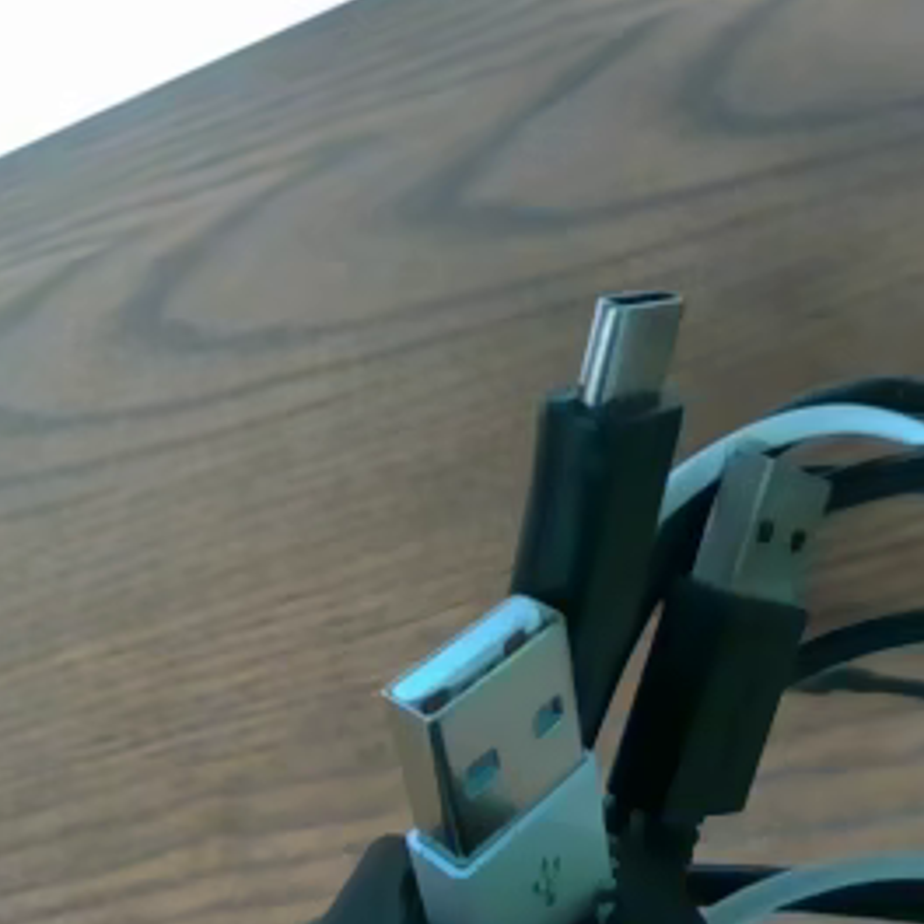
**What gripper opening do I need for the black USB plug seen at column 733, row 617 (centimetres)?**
1.3cm

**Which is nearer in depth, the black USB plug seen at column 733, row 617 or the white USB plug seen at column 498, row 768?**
The white USB plug

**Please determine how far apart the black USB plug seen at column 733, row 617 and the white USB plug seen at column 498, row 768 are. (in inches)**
1.4in

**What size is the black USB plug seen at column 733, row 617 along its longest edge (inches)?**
1.4in

